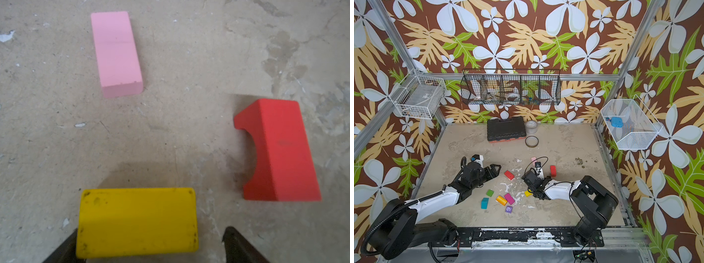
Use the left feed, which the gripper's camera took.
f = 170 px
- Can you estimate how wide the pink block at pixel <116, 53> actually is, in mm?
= 29
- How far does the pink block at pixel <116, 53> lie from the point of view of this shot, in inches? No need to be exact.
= 5
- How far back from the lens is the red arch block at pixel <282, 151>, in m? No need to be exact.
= 0.10
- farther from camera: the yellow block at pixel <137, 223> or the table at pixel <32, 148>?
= table
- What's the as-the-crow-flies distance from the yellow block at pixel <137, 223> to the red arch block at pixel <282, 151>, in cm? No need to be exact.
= 9
